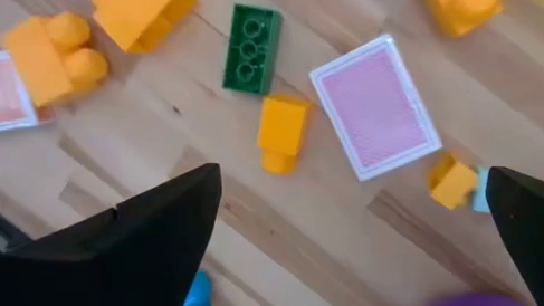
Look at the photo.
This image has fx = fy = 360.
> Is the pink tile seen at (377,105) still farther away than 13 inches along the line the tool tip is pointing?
No
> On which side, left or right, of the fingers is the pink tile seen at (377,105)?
Right
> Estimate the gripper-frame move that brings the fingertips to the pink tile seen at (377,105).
Right by 1.1 inches, down by 1.1 inches, forward by 6.1 inches
